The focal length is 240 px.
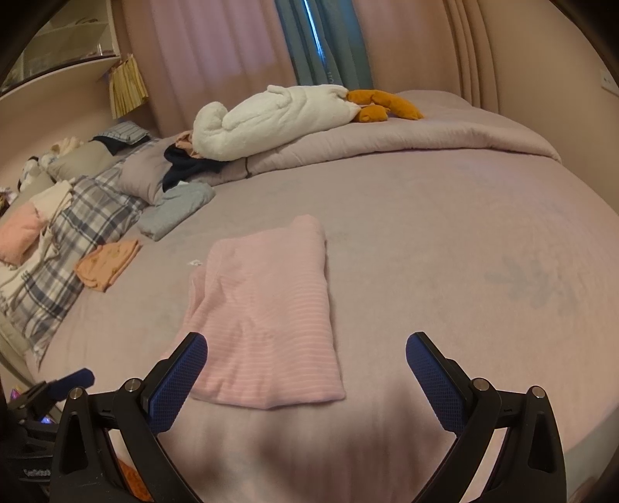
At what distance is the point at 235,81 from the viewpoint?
106.0 centimetres

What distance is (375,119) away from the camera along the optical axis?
66.4 centimetres

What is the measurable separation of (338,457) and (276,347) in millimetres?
116

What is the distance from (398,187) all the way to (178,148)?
69.1cm

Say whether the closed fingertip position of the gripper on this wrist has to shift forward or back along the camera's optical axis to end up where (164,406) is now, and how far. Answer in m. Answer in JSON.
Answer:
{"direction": "back", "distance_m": 0.064}

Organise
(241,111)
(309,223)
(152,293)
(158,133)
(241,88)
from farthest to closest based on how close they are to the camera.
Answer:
(158,133)
(241,88)
(241,111)
(152,293)
(309,223)

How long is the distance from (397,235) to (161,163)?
943 mm

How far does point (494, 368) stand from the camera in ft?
0.525

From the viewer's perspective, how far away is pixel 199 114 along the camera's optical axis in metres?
0.572

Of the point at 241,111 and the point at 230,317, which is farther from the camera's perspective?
the point at 241,111

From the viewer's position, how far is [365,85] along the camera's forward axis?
1.038m

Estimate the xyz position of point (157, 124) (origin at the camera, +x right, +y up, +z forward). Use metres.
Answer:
(-1.059, 0.983, 1.189)

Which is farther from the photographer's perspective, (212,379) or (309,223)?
(309,223)

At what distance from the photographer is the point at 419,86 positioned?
96.9cm

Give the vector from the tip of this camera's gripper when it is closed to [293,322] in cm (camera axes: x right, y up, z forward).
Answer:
(-1.6, -1.3, 7.7)

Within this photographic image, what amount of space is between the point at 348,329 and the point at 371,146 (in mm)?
529

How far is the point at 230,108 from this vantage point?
118.3 cm

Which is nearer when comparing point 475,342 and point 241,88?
point 475,342

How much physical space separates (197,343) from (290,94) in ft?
2.339

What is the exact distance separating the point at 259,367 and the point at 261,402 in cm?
3.4

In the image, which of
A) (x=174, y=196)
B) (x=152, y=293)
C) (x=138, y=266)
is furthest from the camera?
(x=174, y=196)

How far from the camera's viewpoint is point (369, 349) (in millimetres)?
218

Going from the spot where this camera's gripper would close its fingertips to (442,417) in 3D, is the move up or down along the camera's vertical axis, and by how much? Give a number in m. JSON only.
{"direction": "down", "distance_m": 0.020}

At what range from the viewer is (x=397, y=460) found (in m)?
0.134

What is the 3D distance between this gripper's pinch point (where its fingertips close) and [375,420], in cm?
11.6

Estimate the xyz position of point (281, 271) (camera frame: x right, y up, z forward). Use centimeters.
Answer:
(-3.2, -0.6, 26.6)

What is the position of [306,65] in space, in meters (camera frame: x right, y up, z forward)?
(-0.013, 1.095, 0.963)
